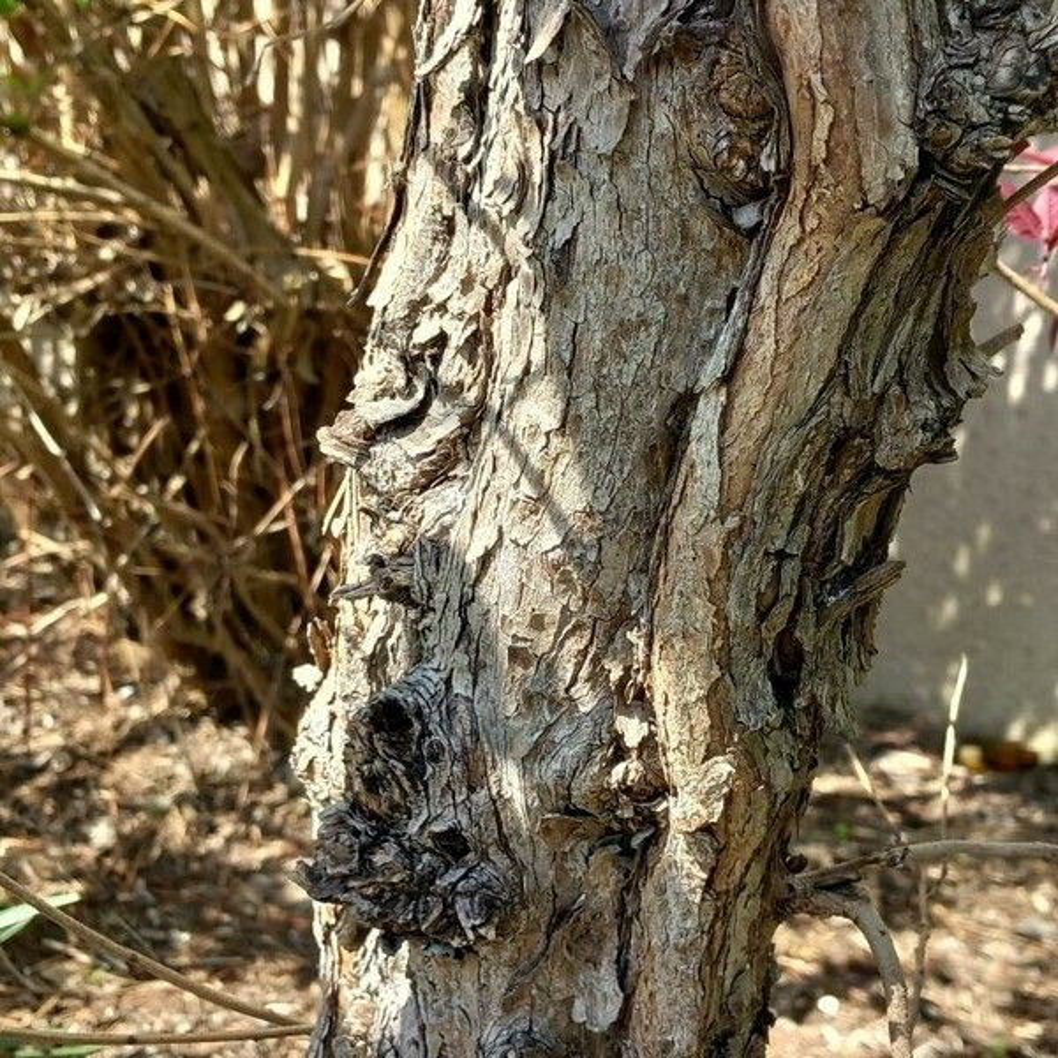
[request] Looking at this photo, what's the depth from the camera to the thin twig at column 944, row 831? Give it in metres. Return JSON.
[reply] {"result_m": 0.812}
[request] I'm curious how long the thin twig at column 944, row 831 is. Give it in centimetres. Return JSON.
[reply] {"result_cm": 13.0}
